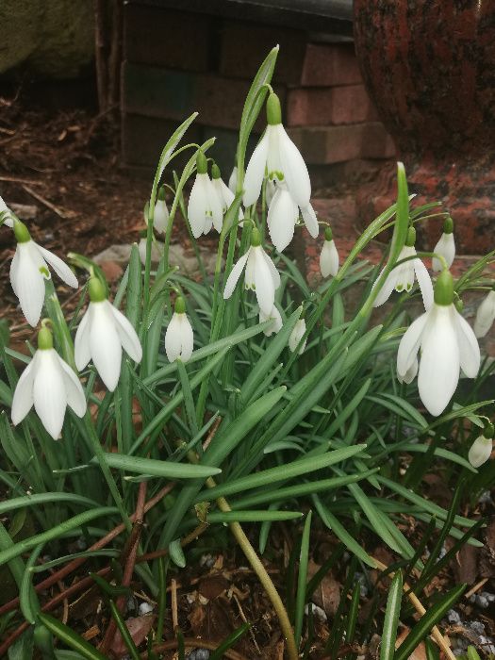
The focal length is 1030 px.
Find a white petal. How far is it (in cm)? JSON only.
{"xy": [438, 360], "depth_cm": 23.3}
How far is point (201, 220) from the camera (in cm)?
28.3
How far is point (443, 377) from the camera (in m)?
0.233
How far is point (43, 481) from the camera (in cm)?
28.4
